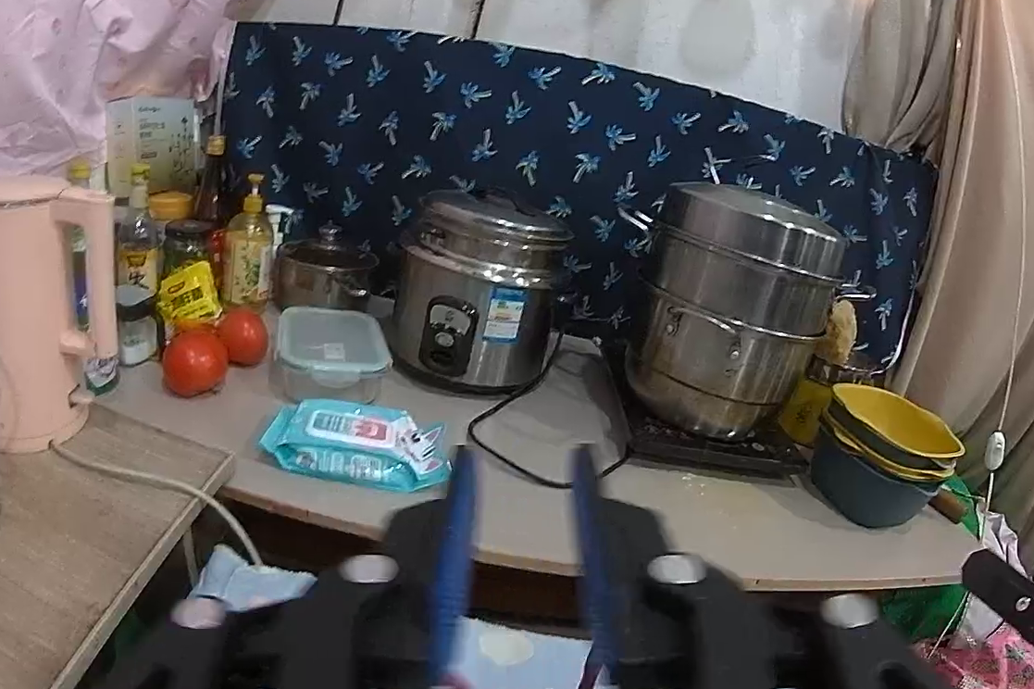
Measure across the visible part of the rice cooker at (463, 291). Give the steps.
Actual size ≈ 22.9 cm
Endpoints: (399, 279), (557, 310)
Size in pixels = √((557 − 399)² + (310 − 279)²) = 161 px
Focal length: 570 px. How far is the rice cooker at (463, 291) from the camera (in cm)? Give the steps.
Distance = focal length × actual size / size in pixels = 570 × 22.9 / 161 = 81.1 cm
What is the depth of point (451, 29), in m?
1.014
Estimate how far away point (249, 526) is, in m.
0.508
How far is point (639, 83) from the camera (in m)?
0.937
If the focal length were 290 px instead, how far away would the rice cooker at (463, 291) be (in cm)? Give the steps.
Distance = focal length × actual size / size in pixels = 290 × 22.9 / 161 = 41.2 cm
